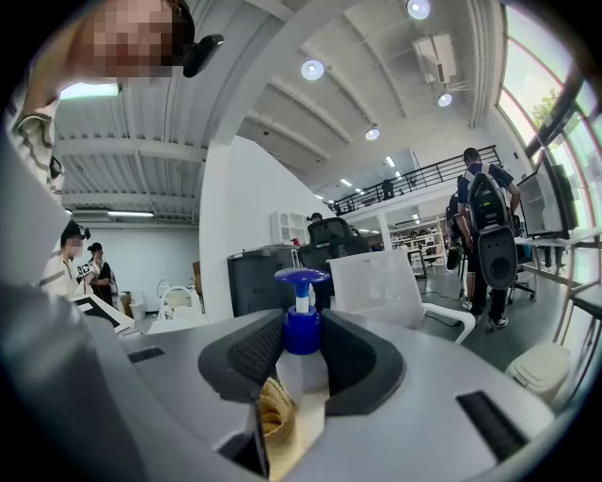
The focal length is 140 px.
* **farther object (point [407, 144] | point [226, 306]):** Point [407, 144]
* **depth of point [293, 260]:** 1.26 m
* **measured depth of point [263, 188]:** 2.75 m
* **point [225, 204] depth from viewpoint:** 1.35 m
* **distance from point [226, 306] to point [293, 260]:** 0.78 m
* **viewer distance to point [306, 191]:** 3.64 m
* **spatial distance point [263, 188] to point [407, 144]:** 5.66 m
